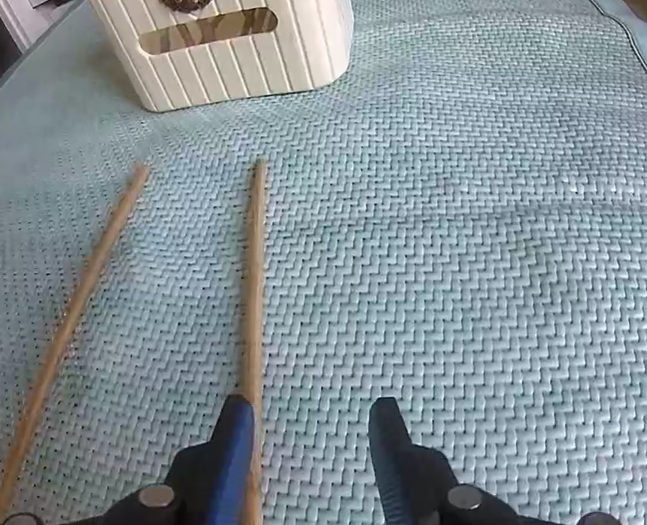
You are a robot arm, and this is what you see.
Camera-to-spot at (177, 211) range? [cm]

around 25.3 cm

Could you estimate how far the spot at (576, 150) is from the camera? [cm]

around 22.9 cm

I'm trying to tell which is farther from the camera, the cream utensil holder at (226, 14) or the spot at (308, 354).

the cream utensil holder at (226, 14)

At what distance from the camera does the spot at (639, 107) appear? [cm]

around 24.3 cm

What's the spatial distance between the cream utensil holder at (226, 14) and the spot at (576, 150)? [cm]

around 22.3 cm

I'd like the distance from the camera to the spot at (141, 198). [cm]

around 26.4 cm

